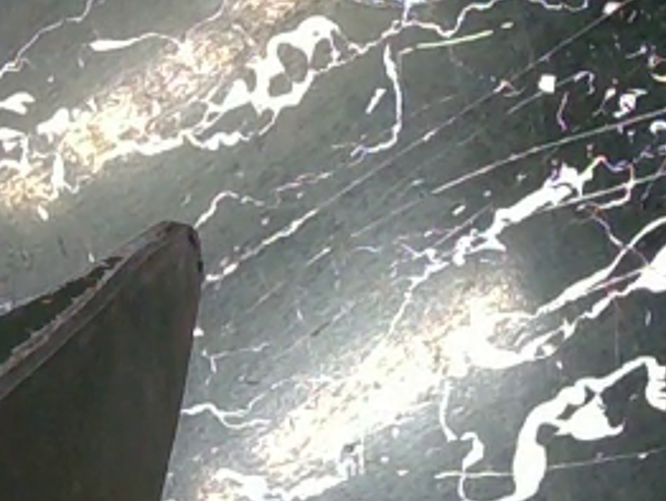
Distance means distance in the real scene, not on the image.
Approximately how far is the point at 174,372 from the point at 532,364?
246 millimetres

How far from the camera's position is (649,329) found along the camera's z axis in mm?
357

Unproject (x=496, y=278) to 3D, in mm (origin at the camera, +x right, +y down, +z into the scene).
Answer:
(61, 10, 369)

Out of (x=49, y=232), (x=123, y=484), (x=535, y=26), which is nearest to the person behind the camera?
(x=123, y=484)

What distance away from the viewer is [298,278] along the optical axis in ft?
1.27

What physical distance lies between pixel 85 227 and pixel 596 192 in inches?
7.86

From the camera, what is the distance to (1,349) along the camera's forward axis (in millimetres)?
103

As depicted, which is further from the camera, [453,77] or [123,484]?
[453,77]

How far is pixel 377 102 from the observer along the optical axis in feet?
1.23

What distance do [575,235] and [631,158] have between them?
0.04 meters

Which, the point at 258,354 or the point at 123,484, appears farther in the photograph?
the point at 258,354

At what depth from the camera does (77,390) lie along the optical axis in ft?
0.35

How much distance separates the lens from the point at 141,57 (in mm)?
397

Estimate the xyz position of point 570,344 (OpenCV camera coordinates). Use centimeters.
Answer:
(8.7, 3.4, 36.4)

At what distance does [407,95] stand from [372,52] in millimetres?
22

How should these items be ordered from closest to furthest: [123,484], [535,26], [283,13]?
[123,484]
[535,26]
[283,13]

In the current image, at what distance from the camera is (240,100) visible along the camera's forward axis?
0.39 meters

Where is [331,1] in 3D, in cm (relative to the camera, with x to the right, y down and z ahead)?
(0.0, -9.5, 37.6)

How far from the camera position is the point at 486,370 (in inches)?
14.68

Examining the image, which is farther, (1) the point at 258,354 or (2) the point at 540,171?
(1) the point at 258,354

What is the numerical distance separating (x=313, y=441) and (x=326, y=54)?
146 millimetres

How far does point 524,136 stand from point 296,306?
0.355 feet

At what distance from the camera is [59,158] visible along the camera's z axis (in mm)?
409
